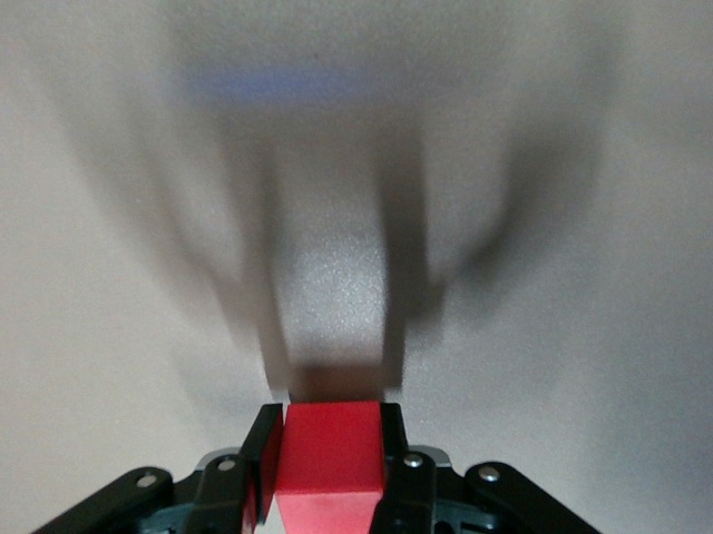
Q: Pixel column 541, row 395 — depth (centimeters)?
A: Roughly 16.7 centimeters from the viewpoint.
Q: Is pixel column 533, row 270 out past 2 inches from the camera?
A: yes
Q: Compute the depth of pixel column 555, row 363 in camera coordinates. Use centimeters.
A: 15.7 centimeters or so.
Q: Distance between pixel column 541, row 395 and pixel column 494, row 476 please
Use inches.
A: Close to 2.8 inches.
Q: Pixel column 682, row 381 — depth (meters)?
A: Approximately 0.161 meters.
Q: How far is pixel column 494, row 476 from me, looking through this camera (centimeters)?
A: Looks like 10.6 centimeters.
